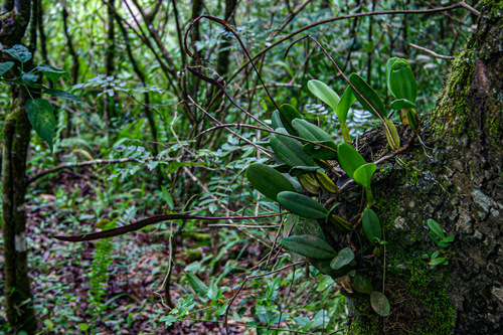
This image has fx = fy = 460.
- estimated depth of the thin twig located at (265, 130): 737 millimeters
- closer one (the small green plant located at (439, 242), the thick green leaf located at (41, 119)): The small green plant
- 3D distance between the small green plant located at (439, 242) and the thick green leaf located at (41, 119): 729 millimeters
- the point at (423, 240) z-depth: 643 millimeters
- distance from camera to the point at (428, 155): 656 millimeters
